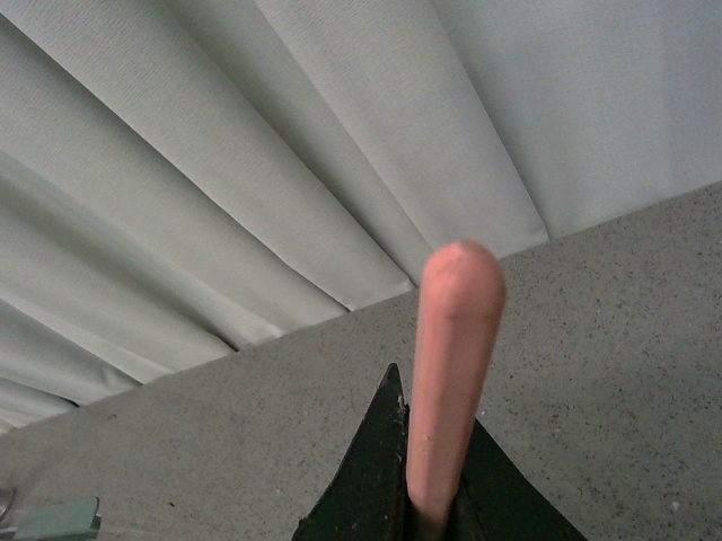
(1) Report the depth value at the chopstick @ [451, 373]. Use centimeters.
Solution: Close to 5.5 cm.
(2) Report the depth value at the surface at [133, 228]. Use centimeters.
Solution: Close to 39.9 cm.
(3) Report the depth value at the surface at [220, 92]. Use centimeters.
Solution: Close to 30.5 cm.
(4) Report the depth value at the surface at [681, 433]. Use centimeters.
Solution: Close to 27.6 cm.
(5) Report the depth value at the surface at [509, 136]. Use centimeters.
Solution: Close to 35.2 cm.
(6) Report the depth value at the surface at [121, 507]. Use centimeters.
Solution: Close to 53.9 cm.
